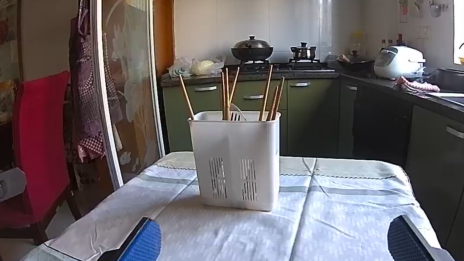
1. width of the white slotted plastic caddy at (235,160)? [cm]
That'd be about 14.1 cm.
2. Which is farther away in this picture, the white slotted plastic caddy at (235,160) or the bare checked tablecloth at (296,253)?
The white slotted plastic caddy is further away.
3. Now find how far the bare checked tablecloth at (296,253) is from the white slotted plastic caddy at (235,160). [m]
Approximately 0.172 m.
